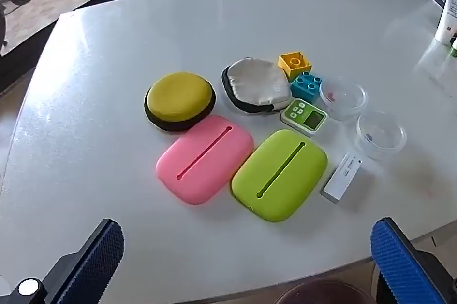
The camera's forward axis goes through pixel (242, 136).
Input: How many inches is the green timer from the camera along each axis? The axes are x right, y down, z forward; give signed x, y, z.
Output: (2.6, -1.1, 13.1)
